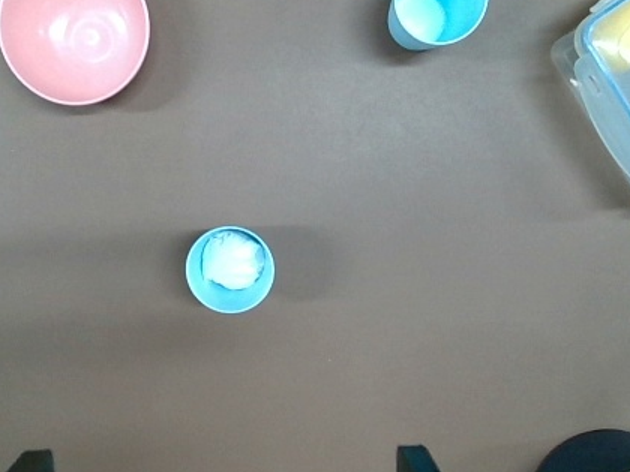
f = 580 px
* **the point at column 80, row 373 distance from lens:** 58.7cm
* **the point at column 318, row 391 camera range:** 60.6cm
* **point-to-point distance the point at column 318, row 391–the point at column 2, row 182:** 38.7cm
